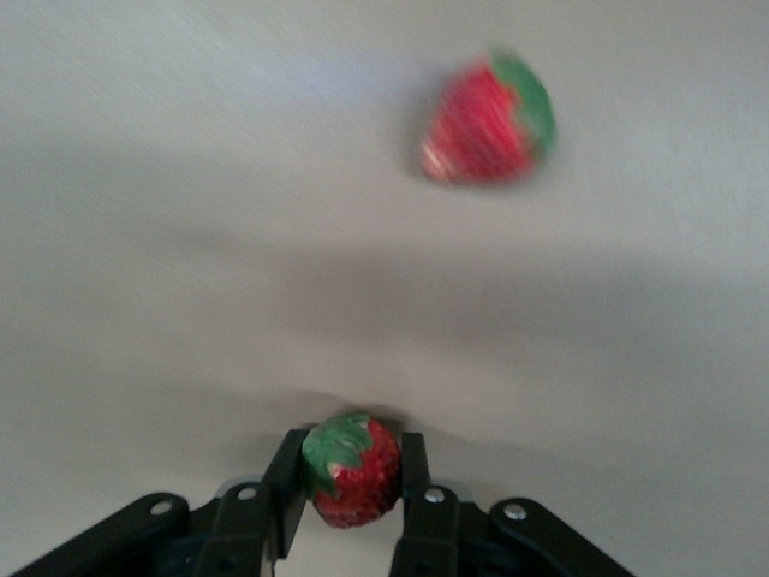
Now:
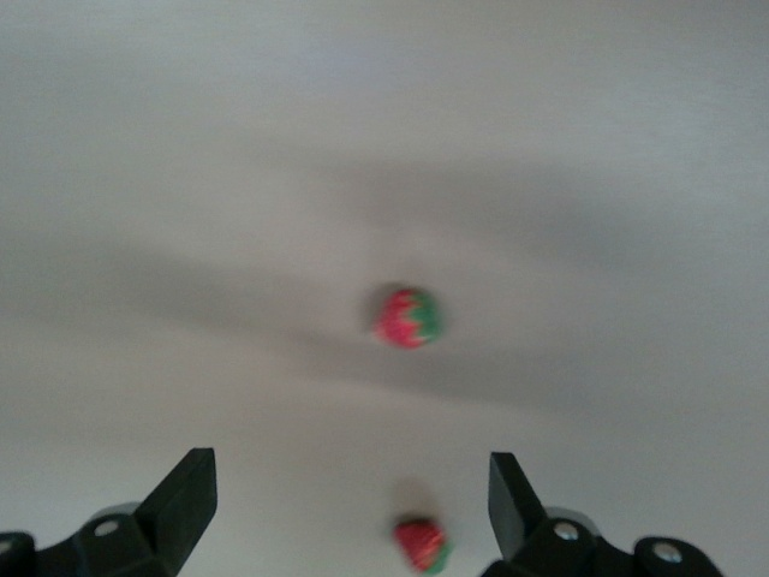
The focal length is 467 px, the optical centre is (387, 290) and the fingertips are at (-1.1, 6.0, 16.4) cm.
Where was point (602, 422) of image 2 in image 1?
out of view
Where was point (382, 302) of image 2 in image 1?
[438, 96]
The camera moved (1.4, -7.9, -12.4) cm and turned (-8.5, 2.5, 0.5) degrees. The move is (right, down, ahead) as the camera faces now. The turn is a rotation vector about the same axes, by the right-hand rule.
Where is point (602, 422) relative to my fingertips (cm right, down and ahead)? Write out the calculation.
Match in image 1: out of view, so can't triangulate
Estimated depth ~ 28.6 cm
Right of the camera ~ 13.3 cm
Down from the camera ~ 8.2 cm
Offset = (right, down, depth) - fingertips = (13.3, 8.2, 28.6) - (-1.1, 6.0, 16.4) = (14.4, 2.2, 12.2) cm
Between the fingers? no
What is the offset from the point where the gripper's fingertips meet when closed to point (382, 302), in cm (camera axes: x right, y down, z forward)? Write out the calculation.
Match in image 1: (438, 96)
Lens distortion: small
Corrected for the turn = (438, 96) rotated by (8.5, -2.5, -0.5) degrees = (418, 9)
Shift in y = 9 - 302 = -293 px
Pixels from centre = 9 - 290 = -281 px
Depth = (focal length * move down - pixels from centre * move ahead) / shift = (467 * (-7.9) - (-281) * (-12.4)) / (-293) = (-3689.3 - 3484.4) / (-293) = -7173.7 / (-293) = 24.5 cm
Right of the camera = (x - centre x) * depth / focal length = (382 - 387) * 24.5 / 467 = -0.3 cm
Down from the camera = (y - centre y) * depth / focal length = (302 - 290) * 24.5 / 467 = 0.6 cm
Offset = (right, down, depth) - fingertips = (-0.3, 0.6, 24.5) - (-1.1, 6.0, 16.4) = (0.8, -5.4, 8.1) cm
Between the fingers? no
